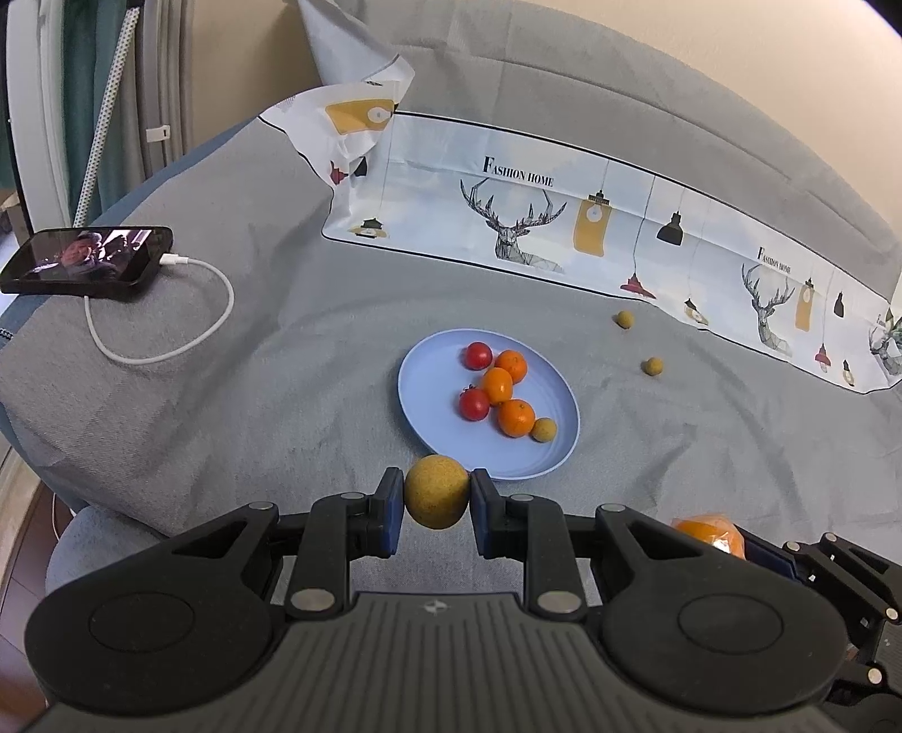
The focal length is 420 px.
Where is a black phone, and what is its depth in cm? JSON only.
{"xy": [92, 260], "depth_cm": 22.2}
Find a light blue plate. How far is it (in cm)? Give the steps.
Location: (433, 375)
Endpoints: (405, 357), (572, 450)
Size in pixels = sqrt((572 - 405)^2 + (450 - 357)^2) = 191 px
Physical size: about 19.6 cm
Distance from the camera = focal length * physical size / size in pixels = 420 * 19.6 / 191 = 43.1 cm
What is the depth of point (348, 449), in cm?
37.0
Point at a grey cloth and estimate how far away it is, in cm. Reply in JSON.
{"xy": [283, 410], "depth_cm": 37.9}
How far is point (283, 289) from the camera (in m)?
0.444
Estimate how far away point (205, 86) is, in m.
0.691
